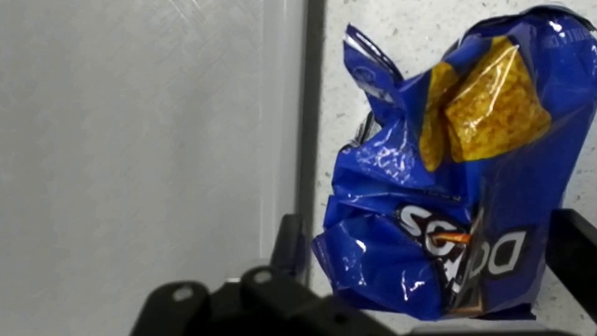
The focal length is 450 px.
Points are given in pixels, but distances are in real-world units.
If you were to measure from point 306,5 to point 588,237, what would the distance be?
134mm

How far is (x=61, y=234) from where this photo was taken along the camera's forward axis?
9.93 inches

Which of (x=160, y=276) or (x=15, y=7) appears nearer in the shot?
(x=15, y=7)

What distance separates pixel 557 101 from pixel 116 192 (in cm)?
20.6

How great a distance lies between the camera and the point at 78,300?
0.26 meters

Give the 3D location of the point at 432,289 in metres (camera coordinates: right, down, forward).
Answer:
(0.053, 0.048, 0.173)

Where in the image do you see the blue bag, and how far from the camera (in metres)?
(467, 176), 0.149 metres

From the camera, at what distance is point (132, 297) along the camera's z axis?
25.7 centimetres

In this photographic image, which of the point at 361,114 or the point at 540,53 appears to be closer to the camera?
the point at 540,53

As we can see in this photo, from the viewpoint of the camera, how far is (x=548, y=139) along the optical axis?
15.3cm

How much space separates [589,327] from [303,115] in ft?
0.60

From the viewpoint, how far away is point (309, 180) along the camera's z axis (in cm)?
22.3

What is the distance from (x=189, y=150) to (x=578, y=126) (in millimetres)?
170

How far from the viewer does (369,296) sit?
0.18 meters

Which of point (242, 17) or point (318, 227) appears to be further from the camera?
point (318, 227)

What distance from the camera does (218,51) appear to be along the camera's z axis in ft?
0.69

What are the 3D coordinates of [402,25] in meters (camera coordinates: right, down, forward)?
(0.046, -0.062, 0.196)

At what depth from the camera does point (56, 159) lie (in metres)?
0.24
